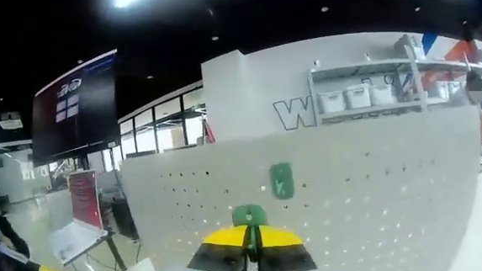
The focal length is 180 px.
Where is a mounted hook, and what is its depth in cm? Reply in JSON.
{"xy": [283, 180], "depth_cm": 20.5}
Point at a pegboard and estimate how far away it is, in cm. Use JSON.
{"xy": [373, 188], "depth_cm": 16.7}
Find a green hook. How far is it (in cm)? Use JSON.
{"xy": [250, 216], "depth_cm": 12.3}
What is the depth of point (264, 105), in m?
2.741
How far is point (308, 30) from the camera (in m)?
2.292
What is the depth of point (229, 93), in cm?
273.1
